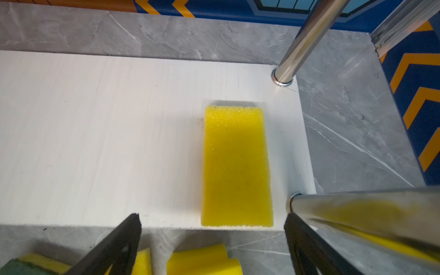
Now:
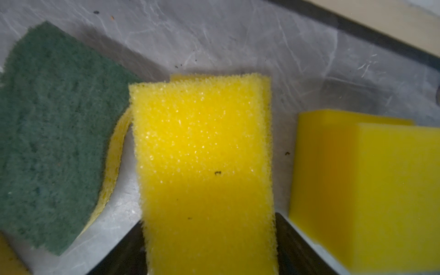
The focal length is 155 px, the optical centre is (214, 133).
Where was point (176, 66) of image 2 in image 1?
[90, 246]
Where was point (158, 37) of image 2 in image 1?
[80, 231]
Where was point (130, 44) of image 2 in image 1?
[63, 242]
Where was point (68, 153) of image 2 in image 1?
out of view
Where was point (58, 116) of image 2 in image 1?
out of view
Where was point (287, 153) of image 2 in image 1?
out of view
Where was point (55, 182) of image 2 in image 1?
out of view
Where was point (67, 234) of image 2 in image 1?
out of view
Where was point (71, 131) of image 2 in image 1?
out of view
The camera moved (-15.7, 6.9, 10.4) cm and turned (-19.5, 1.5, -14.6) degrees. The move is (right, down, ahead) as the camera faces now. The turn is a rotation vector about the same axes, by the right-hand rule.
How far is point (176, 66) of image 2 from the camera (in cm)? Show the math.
In image 1: (90, 246)
Lens distortion: small, but non-square pixels can throw off triangulation
Depth by eye: about 11.9 cm
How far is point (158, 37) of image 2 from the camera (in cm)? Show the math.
In image 1: (80, 231)
Lens distortion: small, but non-square pixels can throw off triangulation
Depth by eye: about 11.8 cm
